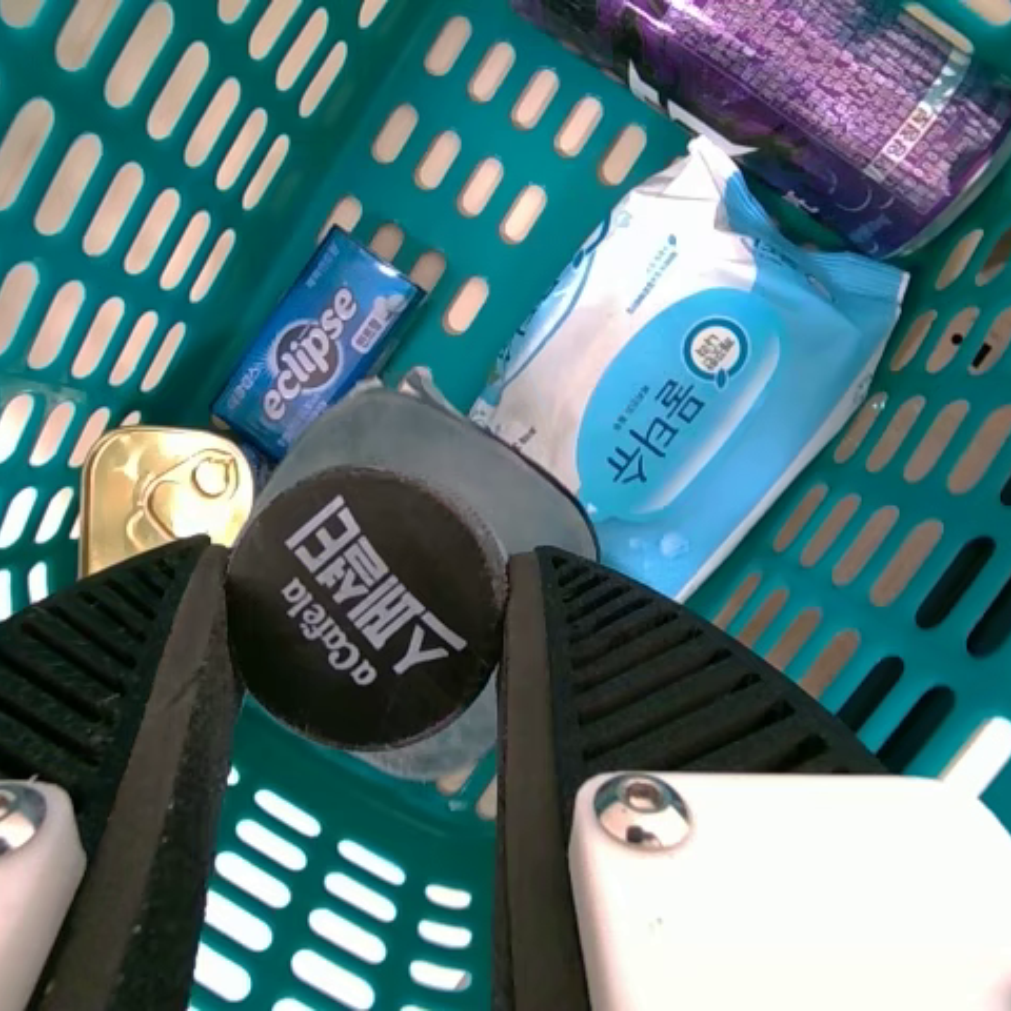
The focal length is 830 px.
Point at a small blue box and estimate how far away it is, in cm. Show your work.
Location: (319, 344)
Endpoints: (256, 444), (381, 260)
Span in the image = sqrt((381 - 256)**2 + (444 - 260)**2) = 222 px
Real span ~ 7.4 cm
Depth = focal length * real span / span in the image = 830 * 7.4 / 222 = 27.7 cm
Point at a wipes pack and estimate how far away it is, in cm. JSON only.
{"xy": [702, 369], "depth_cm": 25.1}
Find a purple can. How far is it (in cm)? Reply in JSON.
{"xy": [807, 95], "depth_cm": 22.9}
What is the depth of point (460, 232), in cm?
28.9
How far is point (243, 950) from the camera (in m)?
0.226
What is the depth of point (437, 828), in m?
0.305
